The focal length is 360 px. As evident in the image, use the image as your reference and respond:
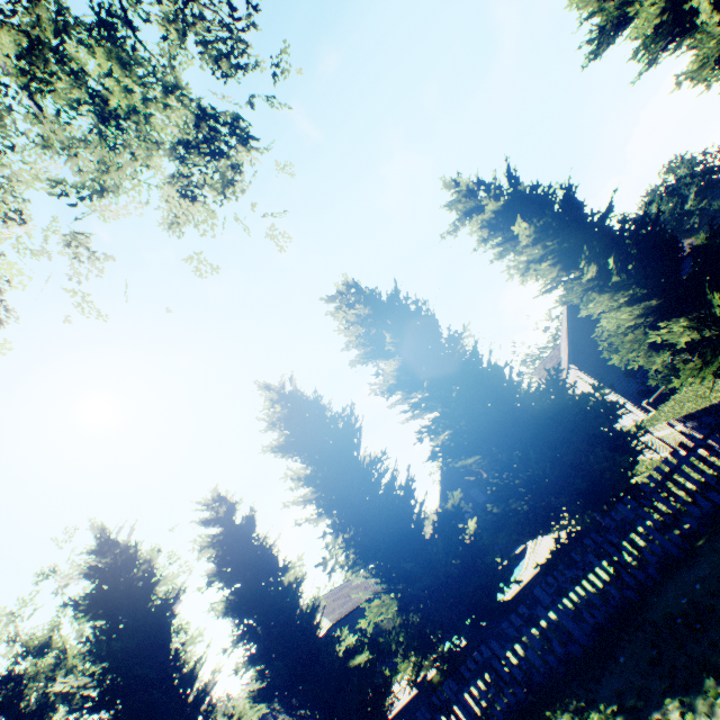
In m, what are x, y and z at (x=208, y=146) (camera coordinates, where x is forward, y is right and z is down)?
(7.43, -3.12, -4.40)

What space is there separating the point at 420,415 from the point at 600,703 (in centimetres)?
804

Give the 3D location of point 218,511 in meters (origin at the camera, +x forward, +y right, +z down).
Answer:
(14.21, -5.57, 5.97)

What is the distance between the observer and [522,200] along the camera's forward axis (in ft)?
41.1

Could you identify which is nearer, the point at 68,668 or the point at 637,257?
the point at 637,257

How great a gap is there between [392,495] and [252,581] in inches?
218

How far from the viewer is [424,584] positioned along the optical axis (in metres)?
9.93

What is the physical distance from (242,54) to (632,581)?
43.3 feet

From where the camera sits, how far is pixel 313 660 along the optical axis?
1148cm

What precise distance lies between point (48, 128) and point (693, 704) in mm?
13350

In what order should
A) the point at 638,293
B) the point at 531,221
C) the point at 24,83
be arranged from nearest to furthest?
the point at 24,83 < the point at 638,293 < the point at 531,221

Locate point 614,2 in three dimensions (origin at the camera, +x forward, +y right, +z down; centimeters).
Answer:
(1395, 987, -1384)

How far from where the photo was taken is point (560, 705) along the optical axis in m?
6.24

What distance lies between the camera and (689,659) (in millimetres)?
4730

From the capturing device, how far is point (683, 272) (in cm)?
3853

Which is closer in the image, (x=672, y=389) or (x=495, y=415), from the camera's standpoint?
(x=495, y=415)

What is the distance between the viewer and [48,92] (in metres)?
8.21

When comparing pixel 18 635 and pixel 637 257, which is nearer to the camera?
pixel 637 257

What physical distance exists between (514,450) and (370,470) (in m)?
4.82

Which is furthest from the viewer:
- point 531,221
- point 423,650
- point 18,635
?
point 18,635

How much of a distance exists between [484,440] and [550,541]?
48.4ft

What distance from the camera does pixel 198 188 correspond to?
8805mm

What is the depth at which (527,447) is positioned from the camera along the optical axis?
383 inches
